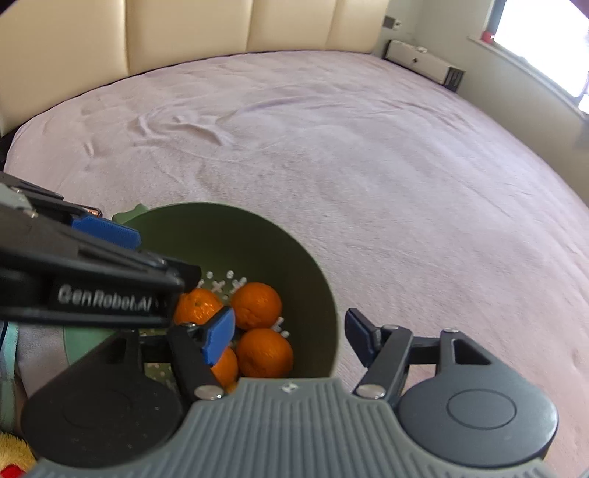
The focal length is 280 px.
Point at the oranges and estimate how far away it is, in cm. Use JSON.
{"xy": [263, 353], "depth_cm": 19.6}
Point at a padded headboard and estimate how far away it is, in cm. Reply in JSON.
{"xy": [220, 29], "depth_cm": 71.8}
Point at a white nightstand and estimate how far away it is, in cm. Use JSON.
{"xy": [420, 61], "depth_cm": 136.1}
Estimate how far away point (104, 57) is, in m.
0.527
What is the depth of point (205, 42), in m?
0.726
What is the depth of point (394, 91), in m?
0.825
